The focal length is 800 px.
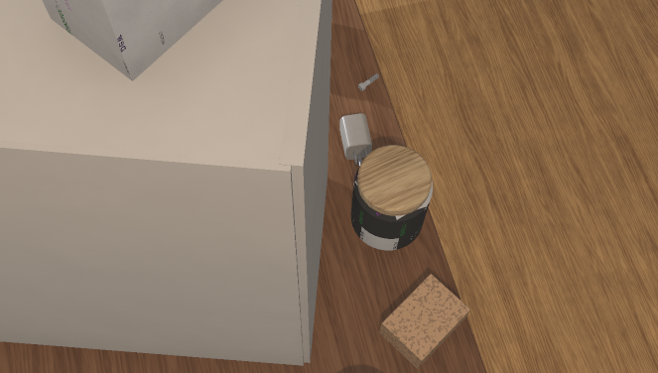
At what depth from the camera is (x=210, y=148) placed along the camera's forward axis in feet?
1.415

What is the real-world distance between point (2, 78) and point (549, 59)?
5.059ft

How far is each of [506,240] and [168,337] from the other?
39.17 inches

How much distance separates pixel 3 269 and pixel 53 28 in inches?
9.30

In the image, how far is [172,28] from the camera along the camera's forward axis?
44.8cm

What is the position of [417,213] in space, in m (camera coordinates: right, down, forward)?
(0.090, 0.028, 0.812)

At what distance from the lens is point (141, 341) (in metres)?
0.792

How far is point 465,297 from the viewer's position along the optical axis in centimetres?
156.7

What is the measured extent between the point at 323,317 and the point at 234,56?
1.487ft

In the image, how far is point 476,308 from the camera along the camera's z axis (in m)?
1.558

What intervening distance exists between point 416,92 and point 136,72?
1.364 m

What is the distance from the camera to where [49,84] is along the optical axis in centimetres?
44.7

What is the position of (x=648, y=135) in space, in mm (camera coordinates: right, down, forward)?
(696, -112, 1731)

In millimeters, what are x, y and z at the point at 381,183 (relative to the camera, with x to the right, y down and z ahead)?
(53, -3, 805)

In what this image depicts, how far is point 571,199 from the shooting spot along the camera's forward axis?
65.41 inches

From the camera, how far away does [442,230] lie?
1.628 m

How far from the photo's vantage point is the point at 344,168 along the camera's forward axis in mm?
932
